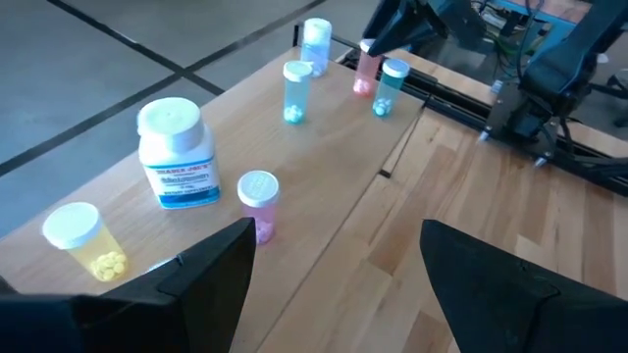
**Question:** How far does the hand have to reach forward to get level with the large white bottle seen at (175,154)? A rough figure will do.
**Answer:** Around 4 inches to go.

**Question:** How far does the hand have to reach forward to get level with the yellow-pill bottle seen at (83,240)? A rough figure will do.
**Answer:** Around 2 inches to go.

**Question:** How far does the hand have to reach forward to get level with the pink bottle seen at (368,71)? A rough figure will do.
**Answer:** Around 13 inches to go.

